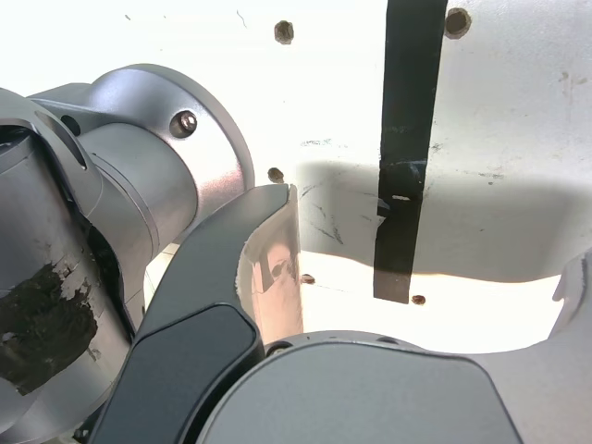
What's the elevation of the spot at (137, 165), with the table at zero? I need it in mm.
It's 44mm up.
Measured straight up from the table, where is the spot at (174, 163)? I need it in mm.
It's 27mm up.
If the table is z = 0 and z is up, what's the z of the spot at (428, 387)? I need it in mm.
Its height is 119mm.
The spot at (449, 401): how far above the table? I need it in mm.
It's 120mm up.
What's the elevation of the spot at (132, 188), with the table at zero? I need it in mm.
It's 54mm up.
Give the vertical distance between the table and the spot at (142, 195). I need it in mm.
It's 53mm up.
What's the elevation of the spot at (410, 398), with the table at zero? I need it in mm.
Its height is 121mm.
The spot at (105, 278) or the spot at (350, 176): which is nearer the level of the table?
It's the spot at (350, 176).
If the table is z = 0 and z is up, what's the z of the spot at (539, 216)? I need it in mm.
Its height is 0mm.
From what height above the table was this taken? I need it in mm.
The camera is at 153mm.
